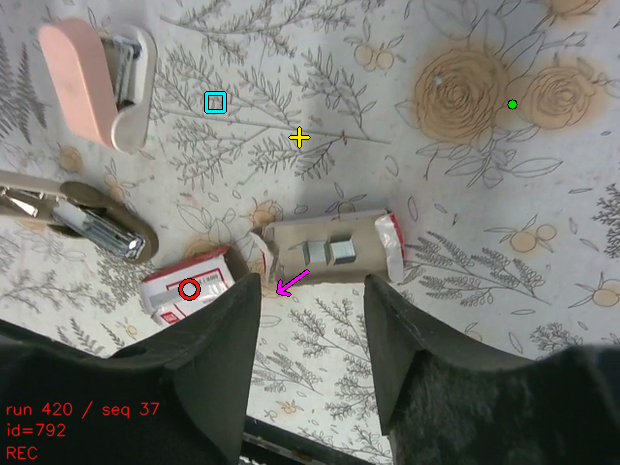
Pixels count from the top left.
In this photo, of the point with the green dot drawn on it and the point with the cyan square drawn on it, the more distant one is the point with the cyan square drawn on it.
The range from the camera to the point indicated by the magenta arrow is 23.3 cm.
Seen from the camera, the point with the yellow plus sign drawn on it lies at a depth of 20.0 cm.
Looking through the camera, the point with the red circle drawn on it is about 22.7 cm away.
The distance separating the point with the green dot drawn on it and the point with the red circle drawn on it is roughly 19.6 cm.
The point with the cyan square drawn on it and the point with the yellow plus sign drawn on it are 5.1 cm apart.
